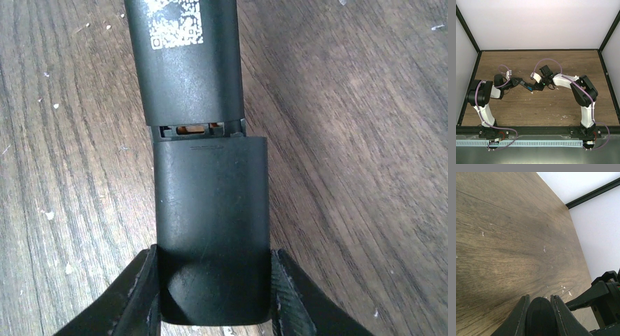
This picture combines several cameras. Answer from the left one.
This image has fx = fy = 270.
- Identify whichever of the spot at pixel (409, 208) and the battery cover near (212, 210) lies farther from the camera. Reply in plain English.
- Between the spot at pixel (409, 208) and the battery cover near (212, 210), the one lying at greater depth is the spot at pixel (409, 208).
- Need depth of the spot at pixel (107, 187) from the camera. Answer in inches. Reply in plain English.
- The spot at pixel (107, 187) appears at a camera distance of 5.9 inches.
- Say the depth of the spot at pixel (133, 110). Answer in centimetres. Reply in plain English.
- The spot at pixel (133, 110) appears at a camera distance of 15.9 centimetres.
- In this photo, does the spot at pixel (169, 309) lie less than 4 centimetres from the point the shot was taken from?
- no
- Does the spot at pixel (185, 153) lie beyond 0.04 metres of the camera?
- yes
